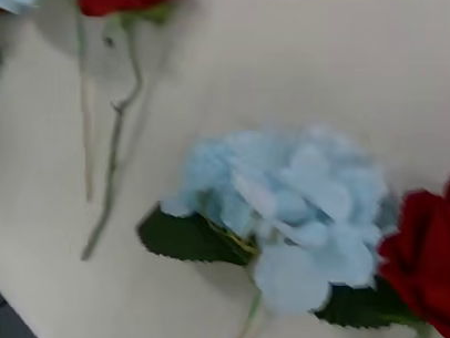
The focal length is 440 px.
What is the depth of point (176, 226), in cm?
30.4
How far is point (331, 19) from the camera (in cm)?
29.5
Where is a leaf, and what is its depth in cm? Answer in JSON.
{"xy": [193, 238], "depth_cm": 29.8}
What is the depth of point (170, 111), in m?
0.373
